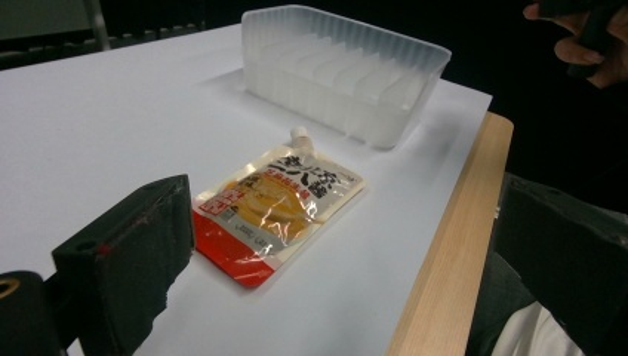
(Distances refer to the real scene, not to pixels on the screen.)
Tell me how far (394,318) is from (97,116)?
1.122ft

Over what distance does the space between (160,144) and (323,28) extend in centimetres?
28.9

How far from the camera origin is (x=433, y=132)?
41.4 centimetres

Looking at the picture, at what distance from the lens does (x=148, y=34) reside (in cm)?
222.5

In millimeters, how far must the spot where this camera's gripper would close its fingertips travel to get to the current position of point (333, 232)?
148

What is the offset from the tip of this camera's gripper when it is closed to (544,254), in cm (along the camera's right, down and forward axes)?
(4.5, 1.1, -3.7)

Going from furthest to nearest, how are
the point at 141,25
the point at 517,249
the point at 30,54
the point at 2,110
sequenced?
the point at 141,25 → the point at 30,54 → the point at 2,110 → the point at 517,249

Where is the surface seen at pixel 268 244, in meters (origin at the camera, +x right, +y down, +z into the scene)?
(-0.032, 0.046, 0.225)

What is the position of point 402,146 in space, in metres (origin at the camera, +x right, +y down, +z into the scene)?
(0.103, -0.038, 0.377)

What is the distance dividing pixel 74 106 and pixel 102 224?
0.36 m

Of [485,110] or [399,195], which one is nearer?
[399,195]

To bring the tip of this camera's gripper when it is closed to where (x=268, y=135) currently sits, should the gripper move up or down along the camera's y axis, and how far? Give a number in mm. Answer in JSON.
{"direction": "up", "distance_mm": 54}

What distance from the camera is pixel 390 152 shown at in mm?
364

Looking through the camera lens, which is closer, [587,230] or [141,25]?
[587,230]

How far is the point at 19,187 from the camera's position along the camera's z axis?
0.24 metres

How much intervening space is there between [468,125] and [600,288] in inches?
16.80

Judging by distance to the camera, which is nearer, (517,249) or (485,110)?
(517,249)

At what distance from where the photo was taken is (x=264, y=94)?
406mm

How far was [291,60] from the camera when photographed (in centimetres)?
36.8

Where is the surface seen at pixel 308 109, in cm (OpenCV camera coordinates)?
(-0.6, -8.2, 37.9)

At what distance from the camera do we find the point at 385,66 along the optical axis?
17.22 inches

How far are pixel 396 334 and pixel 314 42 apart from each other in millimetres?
399

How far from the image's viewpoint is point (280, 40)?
0.46m

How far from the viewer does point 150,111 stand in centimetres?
35.4

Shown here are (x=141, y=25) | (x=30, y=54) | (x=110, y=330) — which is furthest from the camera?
(x=141, y=25)

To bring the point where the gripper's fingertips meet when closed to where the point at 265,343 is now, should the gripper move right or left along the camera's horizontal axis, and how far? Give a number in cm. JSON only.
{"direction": "left", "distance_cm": 3.7}

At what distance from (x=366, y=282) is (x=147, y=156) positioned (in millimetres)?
223
